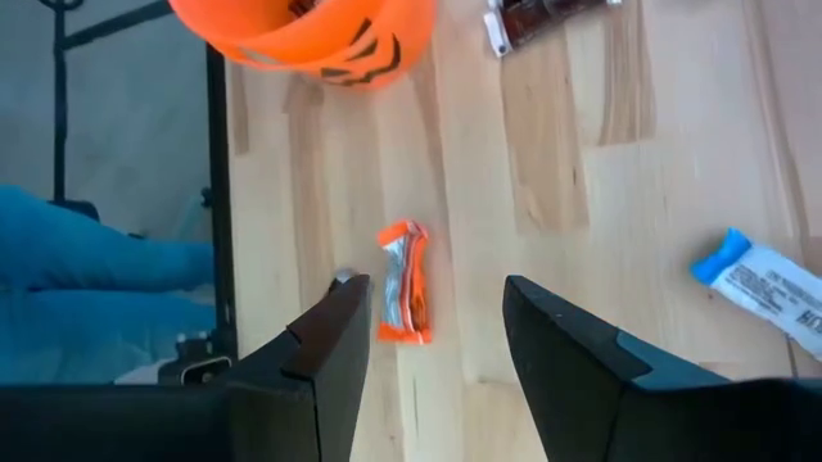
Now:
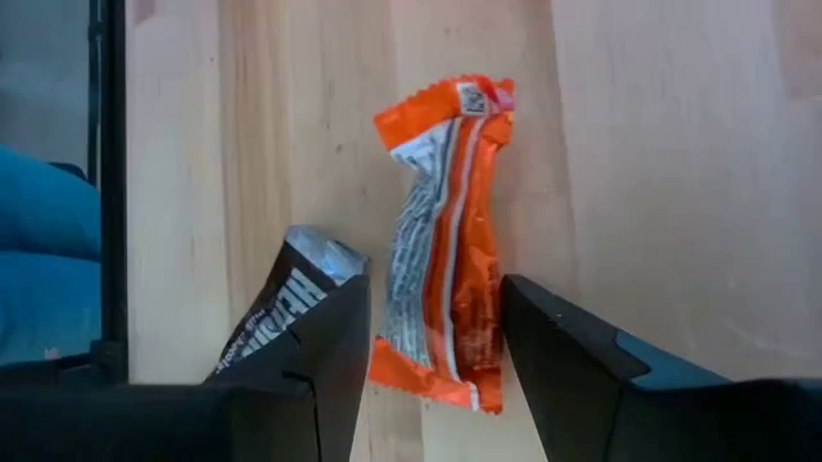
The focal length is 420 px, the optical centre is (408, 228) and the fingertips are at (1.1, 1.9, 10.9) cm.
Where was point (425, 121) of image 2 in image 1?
[396, 235]
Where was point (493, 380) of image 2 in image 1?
[426, 330]
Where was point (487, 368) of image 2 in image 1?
[424, 326]
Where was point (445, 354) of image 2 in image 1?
[408, 322]
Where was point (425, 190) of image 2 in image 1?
[397, 261]
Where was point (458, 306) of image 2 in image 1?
[412, 304]
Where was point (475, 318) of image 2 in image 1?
[418, 307]
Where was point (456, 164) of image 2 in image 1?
[408, 253]
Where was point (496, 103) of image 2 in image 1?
[420, 232]
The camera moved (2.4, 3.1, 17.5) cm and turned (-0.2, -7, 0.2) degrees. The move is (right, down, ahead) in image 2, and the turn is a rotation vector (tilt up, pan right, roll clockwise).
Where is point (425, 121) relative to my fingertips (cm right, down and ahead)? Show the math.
Match in image 1: (396, 235)
Lens distortion: small
Without the rotation = (396, 235) rotated by (0.2, 7, -0.2) degrees = (447, 234)
Parallax in y = 234 - 121 = 113 px
Pixels from centre = 234 - 228 = 6 px
Depth = (focal length · move down - pixels from centre · move ahead) / parallax = (420 · 3.1 - 6 · 17.5) / 113 = (1302 - 105) / 113 = 1197 / 113 = 10.6 cm
Right of the camera = (x - centre x) · depth / focal length = (425 - 408) · 10.6 / 420 = 0.4 cm
Down from the camera = (y - centre y) · depth / focal length = (121 - 228) · 10.6 / 420 = -2.7 cm
Offset = (right, down, depth) - fingertips = (0.4, -2.7, 10.6) - (1.1, 1.9, 10.9) = (-0.7, -4.6, -0.3) cm
Is that point where the fingertips would close? no
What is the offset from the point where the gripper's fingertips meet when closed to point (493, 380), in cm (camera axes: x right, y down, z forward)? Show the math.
Match in image 1: (426, 330)
Lens distortion: small
Without the rotation = (426, 330) rotated by (0.2, 7, -0.2) degrees = (478, 330)
Parallax in y = 330 - 380 = -50 px
Pixels from centre = 330 - 228 = 102 px
Depth = (focal length · move down - pixels from centre · move ahead) / parallax = (420 · 3.1 - 102 · 17.5) / (-50) = (1302 - 1785) / (-50) = -483 / (-50) = 9.7 cm
Right of the camera = (x - centre x) · depth / focal length = (493 - 408) · 9.7 / 420 = 2.0 cm
Down from the camera = (y - centre y) · depth / focal length = (380 - 228) · 9.7 / 420 = 3.5 cm
Offset = (right, down, depth) - fingertips = (2.0, 3.5, 9.7) - (1.1, 1.9, 10.9) = (0.9, 1.6, -1.2) cm
Is that point where the fingertips would close? maybe
